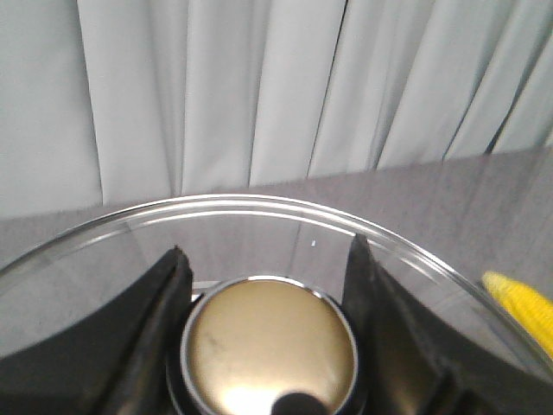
The distance from the camera to the surface at column 327, row 303 minus the distance to the surface at column 112, row 374 comes out to 4 cm.
The 3D distance between the surface at column 257, row 358 and the surface at column 112, row 374 comes to 3 cm.
The surface at column 326, row 173 sits 64 cm from the camera.
